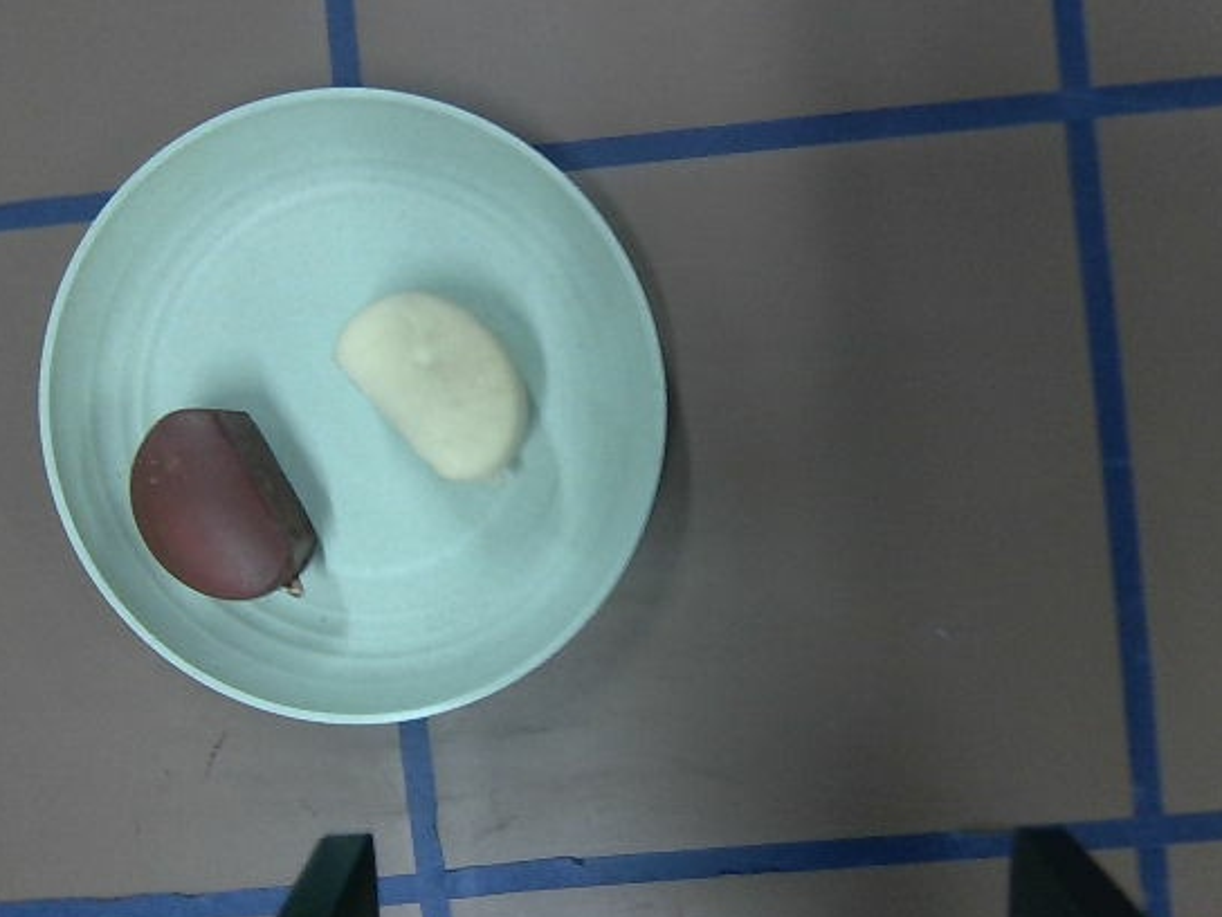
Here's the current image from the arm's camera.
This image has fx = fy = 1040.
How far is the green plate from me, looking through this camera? 34.4 cm
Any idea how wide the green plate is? 19.7 cm
